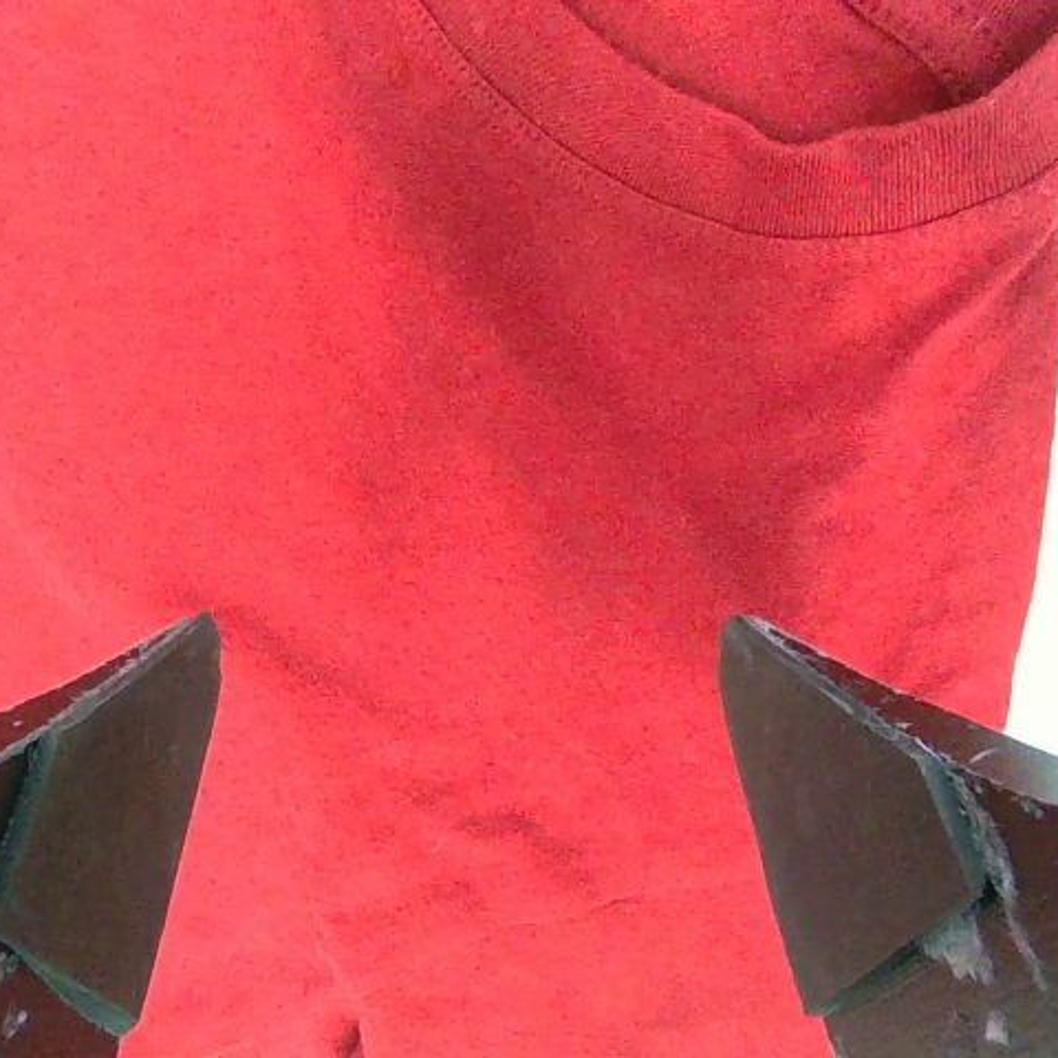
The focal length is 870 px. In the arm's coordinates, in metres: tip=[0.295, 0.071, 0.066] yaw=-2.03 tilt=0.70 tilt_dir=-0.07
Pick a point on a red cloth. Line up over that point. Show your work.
Red cloth: pixel (472, 347)
Where the gripper would land: (532, 562)
Gap right in the image ≈ -0.013 m
Gap up in the image ≈ 0.046 m
Image right, in the arm's axes = (cos(yaw), sin(yaw)) = (cos(-2.03), sin(-2.03)) = (-0.443, -0.896)
Image up, in the arm's axes = (-sin(yaw), cos(yaw)) = (0.896, -0.443)
Move = gap right × image right + gap up × image up = -0.013 × (-0.443, -0.896) + 0.046 × (0.896, -0.443) = (0.047, -0.009) m
New position = tip + move = (0.295, 0.071) + (0.047, -0.009) = (0.342, 0.062) m
Length of the move = √(0.047² + (-0.009)²) = 0.048 m
Lined up before moving (within 0.02 m)? 0.048 ≥ 0.02, so no
